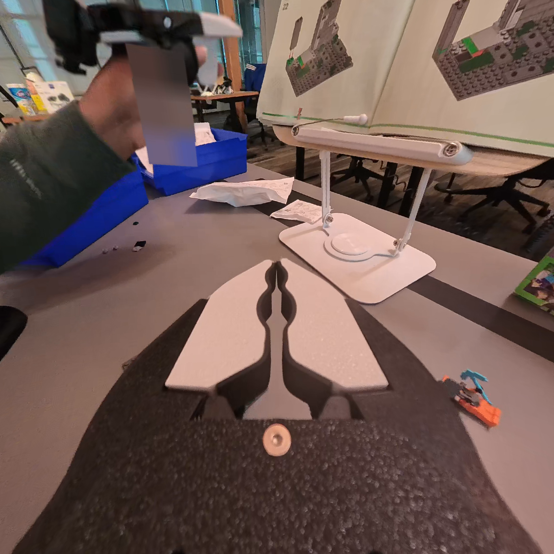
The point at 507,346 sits 24.9 centimetres from the camera.
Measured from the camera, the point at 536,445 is 18.3 centimetres away.
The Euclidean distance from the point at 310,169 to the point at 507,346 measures 310.7 centimetres.
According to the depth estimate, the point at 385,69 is 24.8 centimetres from the camera.
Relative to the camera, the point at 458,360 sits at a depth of 23.9 centimetres.
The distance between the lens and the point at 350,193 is 233.7 centimetres.
